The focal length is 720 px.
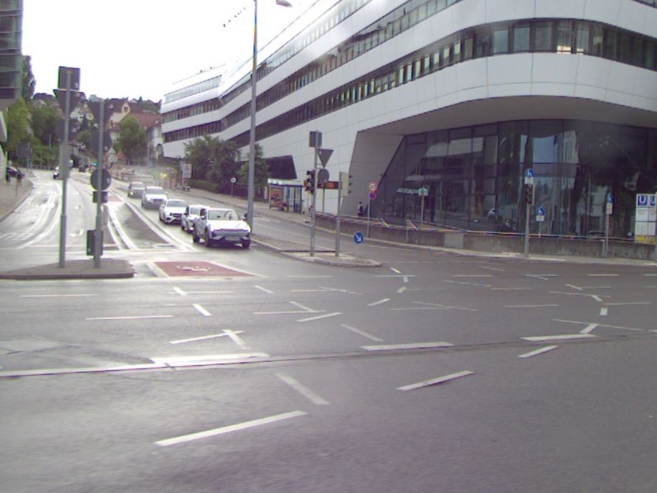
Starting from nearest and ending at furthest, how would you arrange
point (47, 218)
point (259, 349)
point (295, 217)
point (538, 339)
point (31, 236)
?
point (259, 349), point (538, 339), point (31, 236), point (47, 218), point (295, 217)

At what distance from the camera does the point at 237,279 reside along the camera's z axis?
1799cm

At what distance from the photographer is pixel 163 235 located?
3385 centimetres

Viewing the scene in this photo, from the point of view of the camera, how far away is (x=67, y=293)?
1410cm

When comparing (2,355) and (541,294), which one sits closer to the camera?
(2,355)

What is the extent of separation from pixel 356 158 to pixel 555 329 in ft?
175

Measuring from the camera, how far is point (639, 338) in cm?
1172

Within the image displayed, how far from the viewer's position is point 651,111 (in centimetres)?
5183

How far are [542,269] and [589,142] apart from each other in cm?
4186

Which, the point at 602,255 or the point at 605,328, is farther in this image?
the point at 602,255

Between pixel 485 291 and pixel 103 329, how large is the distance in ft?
33.9

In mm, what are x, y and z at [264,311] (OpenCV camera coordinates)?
(-1160, 1109, 12801)

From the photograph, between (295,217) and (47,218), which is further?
(295,217)

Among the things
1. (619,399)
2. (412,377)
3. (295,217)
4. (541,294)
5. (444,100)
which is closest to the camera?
(619,399)

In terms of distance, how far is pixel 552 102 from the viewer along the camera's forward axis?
48.7 meters

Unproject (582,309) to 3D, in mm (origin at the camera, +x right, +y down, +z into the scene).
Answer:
(4984, 1192, 14835)

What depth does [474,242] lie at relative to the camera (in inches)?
1488

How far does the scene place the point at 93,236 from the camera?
2120 cm

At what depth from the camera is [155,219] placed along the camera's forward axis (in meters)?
43.5

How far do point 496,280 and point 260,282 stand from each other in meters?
7.09

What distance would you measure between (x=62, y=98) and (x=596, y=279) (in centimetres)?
1640

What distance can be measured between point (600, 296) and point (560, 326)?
590cm

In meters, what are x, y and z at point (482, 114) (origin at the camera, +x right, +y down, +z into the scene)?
(11.36, -9.49, 54.91)
